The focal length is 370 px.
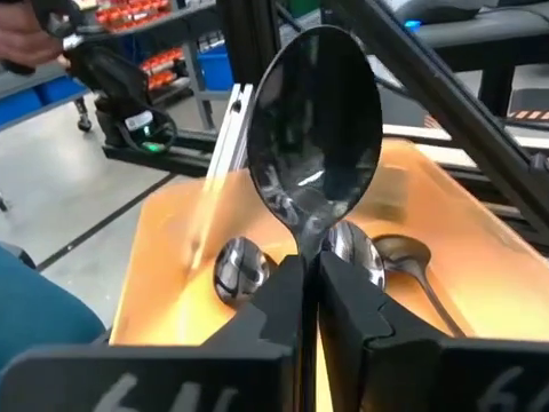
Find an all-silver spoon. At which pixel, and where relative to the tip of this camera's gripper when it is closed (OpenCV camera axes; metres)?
[316,126], offset (0.004, -0.043, 0.004)

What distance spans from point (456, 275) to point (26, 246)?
1.970 meters

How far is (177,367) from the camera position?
3.4 cm

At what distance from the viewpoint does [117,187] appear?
210.5 centimetres

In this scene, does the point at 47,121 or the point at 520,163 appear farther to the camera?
the point at 47,121

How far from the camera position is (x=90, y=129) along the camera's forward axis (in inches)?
120.52

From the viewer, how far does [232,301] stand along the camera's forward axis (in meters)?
0.232

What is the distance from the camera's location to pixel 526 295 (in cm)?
17.3

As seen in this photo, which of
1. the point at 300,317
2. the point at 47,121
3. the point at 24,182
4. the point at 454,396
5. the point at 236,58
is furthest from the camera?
the point at 47,121

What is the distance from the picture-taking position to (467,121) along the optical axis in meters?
0.229

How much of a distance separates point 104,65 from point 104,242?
4.659 feet

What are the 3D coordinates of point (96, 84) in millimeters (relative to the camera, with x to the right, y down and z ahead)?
(-204, -139, 418)

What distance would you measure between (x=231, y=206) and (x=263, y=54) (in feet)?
0.387

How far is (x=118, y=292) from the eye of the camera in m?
1.369

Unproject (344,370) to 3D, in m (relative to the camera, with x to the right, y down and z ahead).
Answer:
(0.014, 0.033, 0.075)

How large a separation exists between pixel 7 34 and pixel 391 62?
0.381 metres

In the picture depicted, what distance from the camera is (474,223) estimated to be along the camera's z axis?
0.673 ft

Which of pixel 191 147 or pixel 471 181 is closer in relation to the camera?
pixel 471 181
